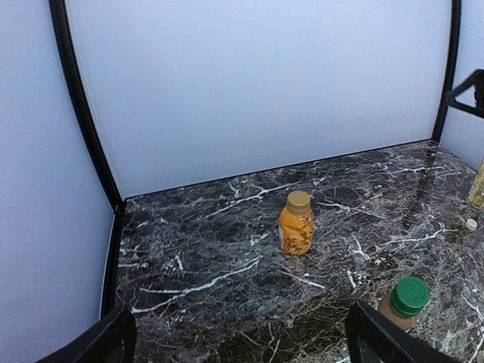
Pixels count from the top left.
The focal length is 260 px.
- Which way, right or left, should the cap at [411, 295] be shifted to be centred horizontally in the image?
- left
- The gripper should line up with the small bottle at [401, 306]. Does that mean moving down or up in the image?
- down
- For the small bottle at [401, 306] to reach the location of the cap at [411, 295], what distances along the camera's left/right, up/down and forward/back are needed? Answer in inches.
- 0.4 inches right, 0.4 inches up, 0.0 inches forward
